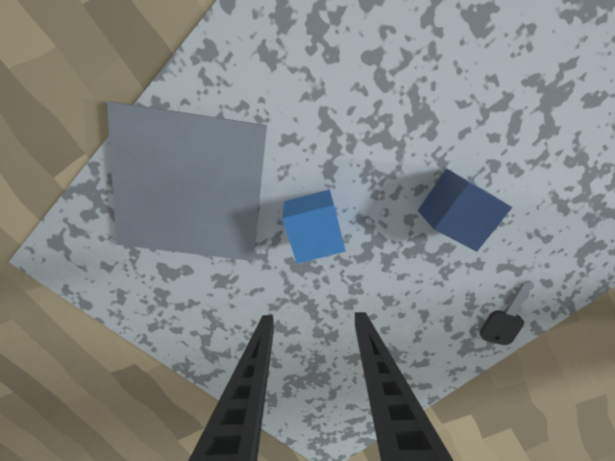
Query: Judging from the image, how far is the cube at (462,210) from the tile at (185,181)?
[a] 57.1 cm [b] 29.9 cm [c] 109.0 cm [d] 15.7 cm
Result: d
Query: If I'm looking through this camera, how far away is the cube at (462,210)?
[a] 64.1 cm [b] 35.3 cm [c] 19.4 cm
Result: c
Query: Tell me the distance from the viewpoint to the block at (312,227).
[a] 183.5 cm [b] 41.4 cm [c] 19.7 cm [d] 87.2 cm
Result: c
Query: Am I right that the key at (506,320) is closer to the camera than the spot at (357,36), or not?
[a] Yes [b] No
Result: b
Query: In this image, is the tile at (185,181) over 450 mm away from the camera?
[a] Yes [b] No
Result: b
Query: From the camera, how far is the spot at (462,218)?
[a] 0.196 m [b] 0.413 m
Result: a
